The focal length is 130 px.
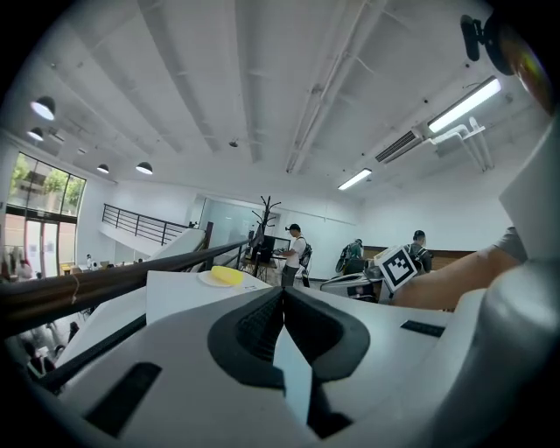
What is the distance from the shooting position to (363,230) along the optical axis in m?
3.99

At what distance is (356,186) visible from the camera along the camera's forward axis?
3.75 metres

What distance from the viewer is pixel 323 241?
410.5 cm

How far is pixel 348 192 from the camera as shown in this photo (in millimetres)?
4271

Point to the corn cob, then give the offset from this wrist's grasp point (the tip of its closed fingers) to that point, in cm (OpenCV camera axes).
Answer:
(227,275), offset (-21.4, 14.8, 35.5)

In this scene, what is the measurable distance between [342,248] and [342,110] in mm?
3769

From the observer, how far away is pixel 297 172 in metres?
4.04

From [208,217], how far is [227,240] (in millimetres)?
1223

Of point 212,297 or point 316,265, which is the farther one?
point 316,265

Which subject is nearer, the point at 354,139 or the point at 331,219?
the point at 354,139

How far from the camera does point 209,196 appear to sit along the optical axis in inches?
189.45

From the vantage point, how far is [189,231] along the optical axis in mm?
2779

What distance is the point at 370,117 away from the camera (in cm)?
160.7

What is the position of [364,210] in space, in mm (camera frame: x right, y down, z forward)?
(2875, -423, 4120)

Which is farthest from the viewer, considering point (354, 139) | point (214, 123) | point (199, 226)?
point (199, 226)

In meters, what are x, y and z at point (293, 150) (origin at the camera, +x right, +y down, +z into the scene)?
(0.293, -1.697, 2.891)

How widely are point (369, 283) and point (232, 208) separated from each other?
519.8cm

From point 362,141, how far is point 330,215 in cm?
246.0
